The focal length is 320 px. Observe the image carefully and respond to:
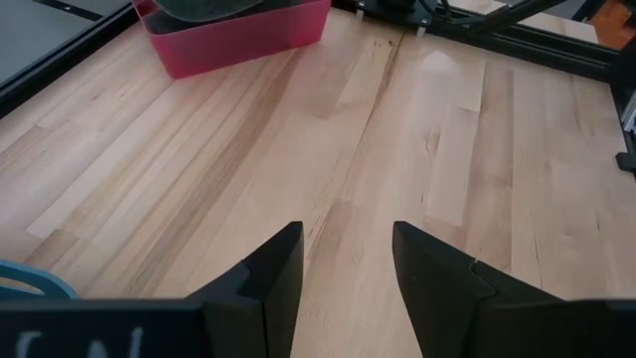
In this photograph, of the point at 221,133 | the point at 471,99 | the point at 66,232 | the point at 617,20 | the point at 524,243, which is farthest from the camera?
the point at 617,20

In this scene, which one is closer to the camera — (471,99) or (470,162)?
(470,162)

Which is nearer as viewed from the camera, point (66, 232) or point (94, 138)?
point (66, 232)

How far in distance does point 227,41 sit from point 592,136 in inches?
20.05

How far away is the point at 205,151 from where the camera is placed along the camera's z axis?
36.1 cm

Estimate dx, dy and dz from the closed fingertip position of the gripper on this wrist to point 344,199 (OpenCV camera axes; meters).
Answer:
(0.015, -0.001, 0.232)

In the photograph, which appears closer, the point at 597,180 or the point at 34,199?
the point at 34,199

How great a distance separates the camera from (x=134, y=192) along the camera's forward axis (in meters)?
0.32

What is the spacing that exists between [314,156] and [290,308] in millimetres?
296

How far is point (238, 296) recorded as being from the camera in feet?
0.20

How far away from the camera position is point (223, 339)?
41 millimetres

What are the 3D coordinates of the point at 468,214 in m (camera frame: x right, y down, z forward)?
(0.160, 0.035, 0.346)

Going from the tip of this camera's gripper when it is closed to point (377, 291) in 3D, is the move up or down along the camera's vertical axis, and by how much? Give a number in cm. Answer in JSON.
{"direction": "down", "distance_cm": 7.9}

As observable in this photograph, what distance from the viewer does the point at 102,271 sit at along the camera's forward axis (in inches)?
10.87

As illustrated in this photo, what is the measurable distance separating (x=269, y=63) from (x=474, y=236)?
1.146 feet

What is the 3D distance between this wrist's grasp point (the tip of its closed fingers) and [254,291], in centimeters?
5.3

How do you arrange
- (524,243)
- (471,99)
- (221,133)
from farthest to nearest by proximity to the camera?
(471,99) → (221,133) → (524,243)

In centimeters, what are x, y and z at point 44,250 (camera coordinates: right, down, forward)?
(-24.5, 6.0, 28.2)

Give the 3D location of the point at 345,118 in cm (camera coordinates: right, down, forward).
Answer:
(3.1, -8.1, 41.1)

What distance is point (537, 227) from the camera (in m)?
0.34

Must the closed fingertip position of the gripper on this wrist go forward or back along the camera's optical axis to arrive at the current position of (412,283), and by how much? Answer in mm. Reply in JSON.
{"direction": "back", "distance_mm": 22}

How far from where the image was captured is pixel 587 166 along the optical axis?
1.324ft

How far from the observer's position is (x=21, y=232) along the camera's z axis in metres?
0.29

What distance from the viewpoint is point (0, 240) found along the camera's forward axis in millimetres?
284

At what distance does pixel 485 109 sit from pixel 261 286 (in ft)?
1.54

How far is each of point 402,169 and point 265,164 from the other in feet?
0.51

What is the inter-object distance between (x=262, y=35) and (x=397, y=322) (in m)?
0.39
